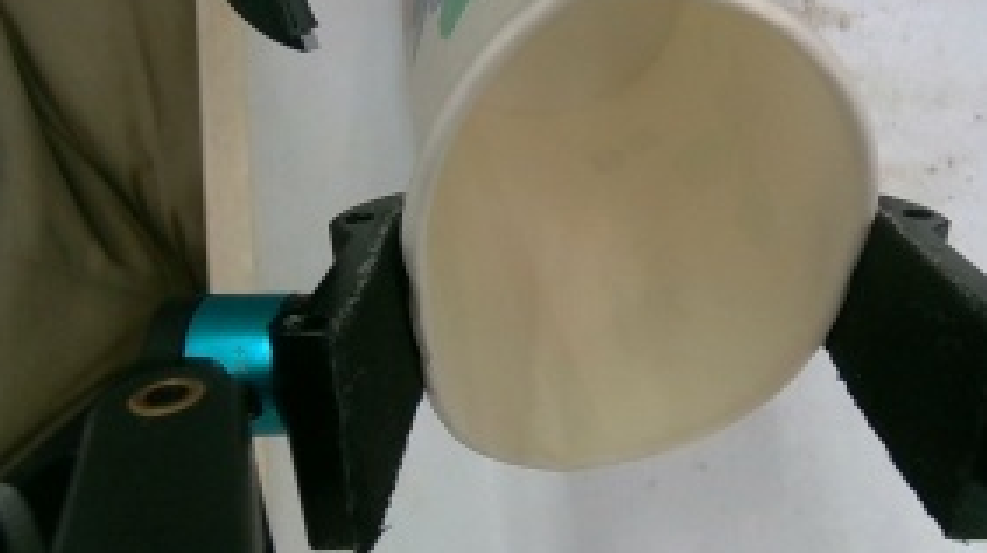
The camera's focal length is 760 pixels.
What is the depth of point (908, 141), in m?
0.233
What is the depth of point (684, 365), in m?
0.113
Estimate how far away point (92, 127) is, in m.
0.324
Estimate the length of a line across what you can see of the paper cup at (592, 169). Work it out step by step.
True span ≈ 5.2 cm
Edges: (418, 169), (873, 169)
Span in pixels = 873 - 418 = 455 px
